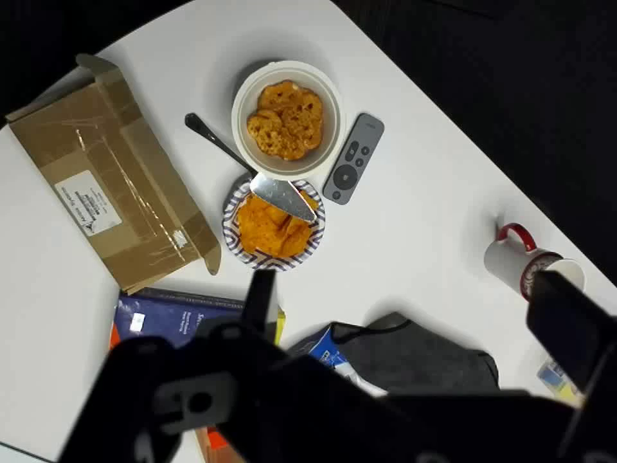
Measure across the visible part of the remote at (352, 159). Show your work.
Actual size ≈ 13.9 cm
Edges: (332, 200), (374, 117)
Apparent size = √((374 - 332)² + (200 - 117)²) = 93 px
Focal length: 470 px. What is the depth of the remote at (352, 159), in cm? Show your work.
Distance from the camera = focal length × actual size / apparent size = 470 × 13.9 / 93 = 70.2 cm
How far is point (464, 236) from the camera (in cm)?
81.4
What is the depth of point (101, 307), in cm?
68.5
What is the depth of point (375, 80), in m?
0.693
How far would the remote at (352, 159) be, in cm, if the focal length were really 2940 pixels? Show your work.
Distance from the camera = focal length × actual size / apparent size = 2940 × 13.9 / 93 = 439.4 cm
